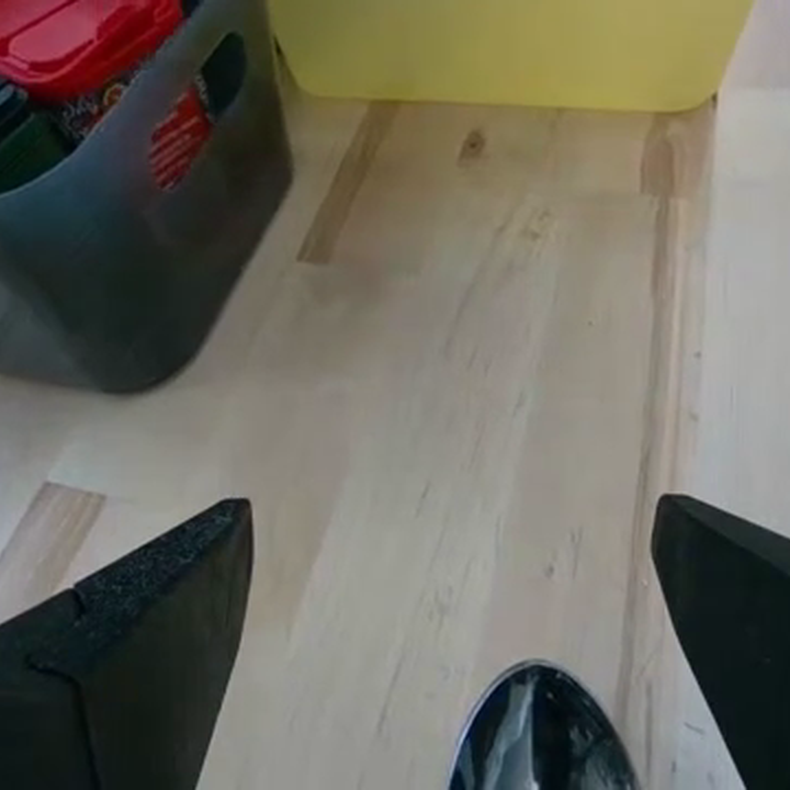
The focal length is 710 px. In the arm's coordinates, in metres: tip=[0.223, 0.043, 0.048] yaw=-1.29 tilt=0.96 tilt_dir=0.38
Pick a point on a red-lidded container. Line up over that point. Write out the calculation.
Red-lidded container: at (69, 47)
Where the gripper would land: (476, 646)
Gap right in the image ≈ -0.086 m
Gap up in the image ≈ 0.125 m
Image right, in the arm's axes = (cos(yaw), sin(yaw)) = (cos(-1.29), sin(-1.29)) = (0.277, -0.961)
Image up, in the arm's axes = (-sin(yaw), cos(yaw)) = (0.961, 0.277)
Move = gap right × image right + gap up × image up = -0.086 × (0.277, -0.961) + 0.125 × (0.961, 0.277) = (0.096, 0.117) m
New position = tip + move = (0.223, 0.043) + (0.096, 0.117) = (0.319, 0.160) m
Distance to move = √(0.096² + 0.117²) = 0.151 m
Lined up to begin with (within 0.02 m)? 0.151 ≥ 0.02, so no
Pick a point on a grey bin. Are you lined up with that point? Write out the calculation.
Grey bin: at (55, 284)
Where the gripper would land: (476, 646)
Gap right in the image ≈ -0.097 m
Gap up in the image ≈ 0.080 m
Image right, in the arm's axes = (cos(yaw), sin(yaw)) = (cos(-1.29), sin(-1.29)) = (0.277, -0.961)
Image up, in the arm's axes = (-sin(yaw), cos(yaw)) = (0.961, 0.277)
Move = gap right × image right + gap up × image up = -0.097 × (0.277, -0.961) + 0.080 × (0.961, 0.277) = (0.050, 0.115) m
New position = tip + move = (0.223, 0.043) + (0.050, 0.115) = (0.273, 0.158) m
Distance to move = √(0.050² + 0.115²) = 0.125 m
Lined up (within 0.02 m)? 0.125 ≥ 0.02, so no
